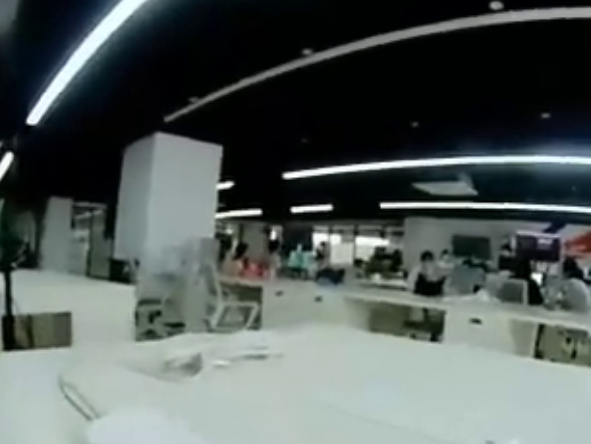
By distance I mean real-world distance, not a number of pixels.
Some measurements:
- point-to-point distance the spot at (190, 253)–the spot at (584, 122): 14.2 ft.
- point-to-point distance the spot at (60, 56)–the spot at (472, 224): 16.9 ft.
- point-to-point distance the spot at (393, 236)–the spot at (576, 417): 16.3 ft.
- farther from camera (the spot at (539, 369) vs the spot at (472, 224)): The spot at (472, 224).
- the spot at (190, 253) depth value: 14.2 ft.
